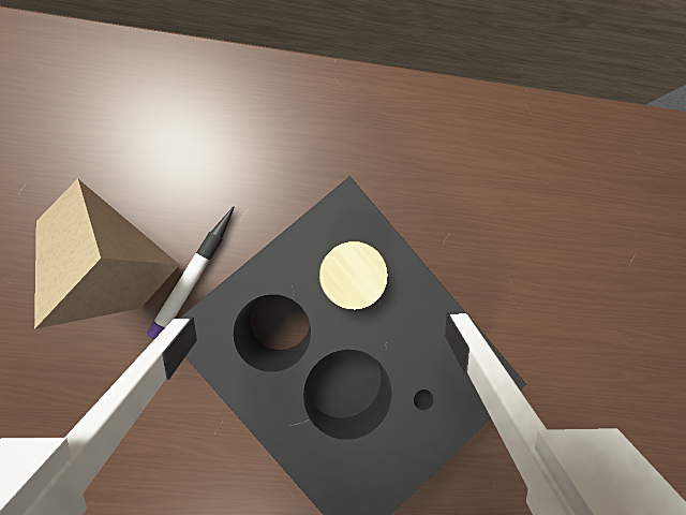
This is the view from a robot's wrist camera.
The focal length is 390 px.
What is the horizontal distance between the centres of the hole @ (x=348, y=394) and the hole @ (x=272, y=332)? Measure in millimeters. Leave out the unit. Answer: 55
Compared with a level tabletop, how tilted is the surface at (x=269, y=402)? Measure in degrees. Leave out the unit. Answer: 0
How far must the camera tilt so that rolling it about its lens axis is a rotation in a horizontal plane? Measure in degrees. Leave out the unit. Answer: 6
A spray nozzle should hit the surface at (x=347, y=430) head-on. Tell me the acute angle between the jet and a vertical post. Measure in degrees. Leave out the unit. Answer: 90
